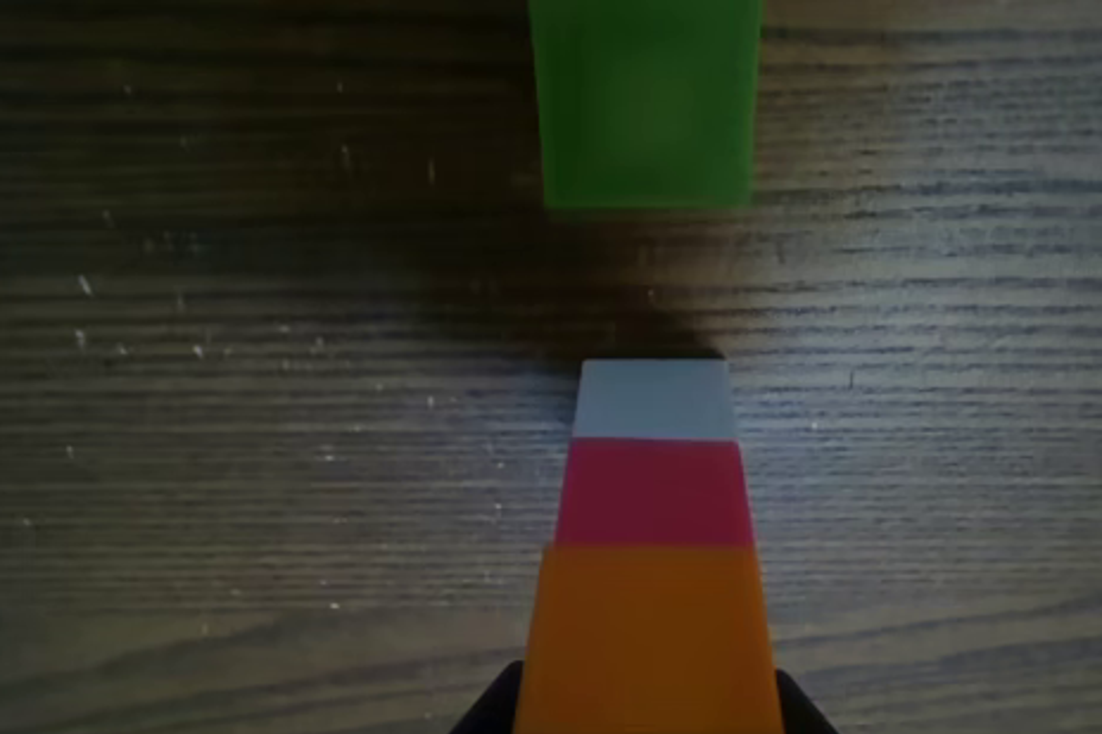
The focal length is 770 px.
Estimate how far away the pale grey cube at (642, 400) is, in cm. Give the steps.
Physical span ≈ 2.5 cm
Edge pixels: (578, 400), (730, 400)
Apparent span = 730 - 578 = 152 px
Depth = focal length · physical span / apparent span = 770 · 2.5 / 152 = 12.7 cm
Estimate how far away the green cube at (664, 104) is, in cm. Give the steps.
Physical span ≈ 2.5 cm
Edge pixels: (540, 104), (754, 104)
Apparent span = 754 - 540 = 214 px
Depth = focal length · physical span / apparent span = 770 · 2.5 / 214 = 9.0 cm
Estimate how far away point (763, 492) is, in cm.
15.4
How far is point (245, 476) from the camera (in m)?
0.153
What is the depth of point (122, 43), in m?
0.111
